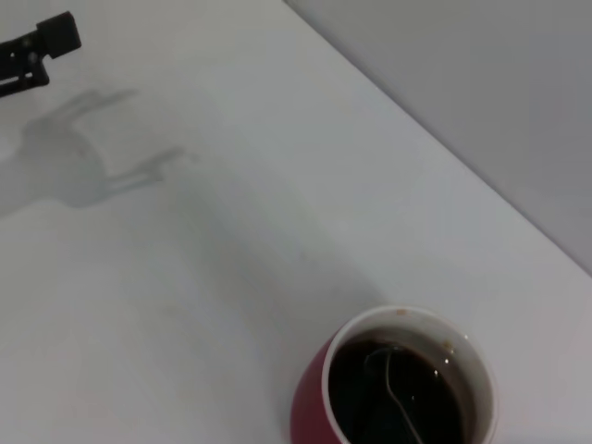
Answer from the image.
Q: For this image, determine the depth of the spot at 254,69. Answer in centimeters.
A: 47.4
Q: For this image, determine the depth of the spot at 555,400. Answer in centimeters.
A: 34.2
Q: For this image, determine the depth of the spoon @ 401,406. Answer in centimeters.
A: 28.8
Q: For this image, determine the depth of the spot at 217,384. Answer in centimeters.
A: 32.1
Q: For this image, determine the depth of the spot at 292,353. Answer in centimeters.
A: 33.7
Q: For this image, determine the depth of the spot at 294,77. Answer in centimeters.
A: 47.5
